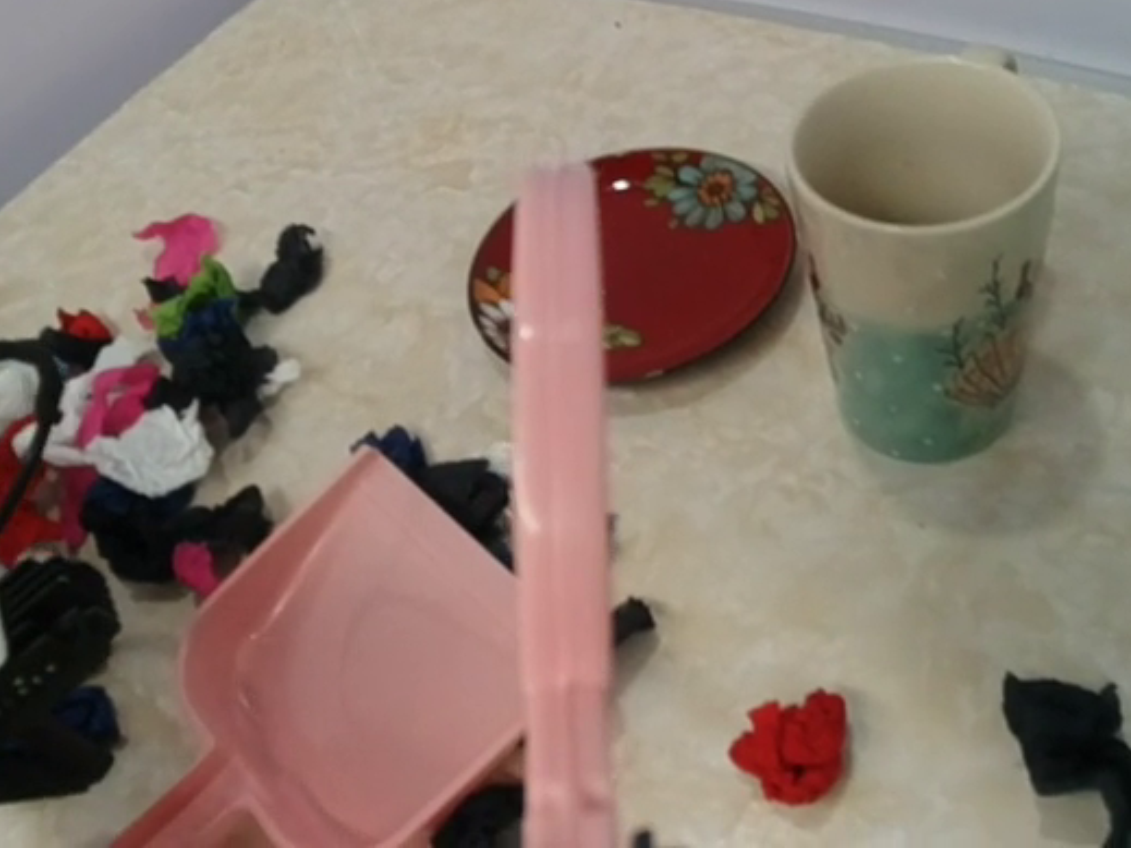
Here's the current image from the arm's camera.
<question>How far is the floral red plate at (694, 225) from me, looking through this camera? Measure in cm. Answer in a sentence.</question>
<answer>The camera sees the floral red plate at (694, 225) at a depth of 54.7 centimetres.</answer>
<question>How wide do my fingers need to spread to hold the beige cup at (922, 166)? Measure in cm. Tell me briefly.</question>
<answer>For the beige cup at (922, 166), the width is 8.2 centimetres.</answer>
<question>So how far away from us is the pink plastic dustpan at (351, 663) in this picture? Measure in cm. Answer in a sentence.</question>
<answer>From where the picture was taken, the pink plastic dustpan at (351, 663) is about 41.9 centimetres away.</answer>
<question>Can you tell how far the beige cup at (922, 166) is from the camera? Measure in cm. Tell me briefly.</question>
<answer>The depth of the beige cup at (922, 166) is 40.5 centimetres.</answer>
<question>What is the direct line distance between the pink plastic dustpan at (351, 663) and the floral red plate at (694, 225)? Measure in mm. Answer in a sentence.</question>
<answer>The distance separating the pink plastic dustpan at (351, 663) and the floral red plate at (694, 225) is roughly 266 millimetres.</answer>
